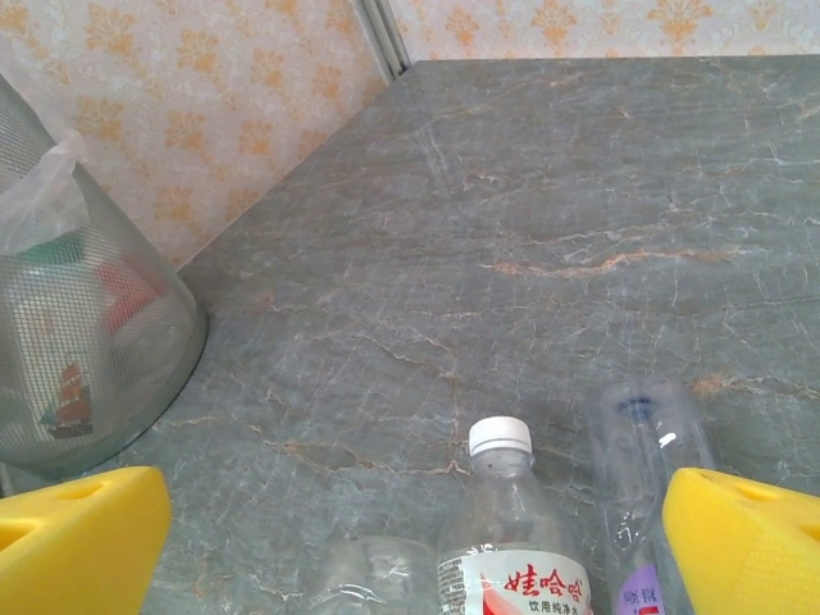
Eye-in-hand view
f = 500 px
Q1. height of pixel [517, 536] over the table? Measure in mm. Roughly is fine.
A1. 63

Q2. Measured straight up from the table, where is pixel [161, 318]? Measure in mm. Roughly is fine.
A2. 47

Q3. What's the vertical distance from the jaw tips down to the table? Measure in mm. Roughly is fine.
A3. 189

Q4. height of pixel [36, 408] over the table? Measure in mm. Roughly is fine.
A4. 78

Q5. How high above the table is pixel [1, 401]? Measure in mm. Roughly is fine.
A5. 97

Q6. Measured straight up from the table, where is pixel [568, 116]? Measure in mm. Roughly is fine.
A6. 0

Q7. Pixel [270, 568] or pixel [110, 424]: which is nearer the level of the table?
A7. pixel [270, 568]

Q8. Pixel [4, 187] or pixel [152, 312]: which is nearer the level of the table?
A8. pixel [152, 312]

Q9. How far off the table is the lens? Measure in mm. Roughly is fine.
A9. 275

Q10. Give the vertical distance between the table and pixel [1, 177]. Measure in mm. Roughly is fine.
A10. 206

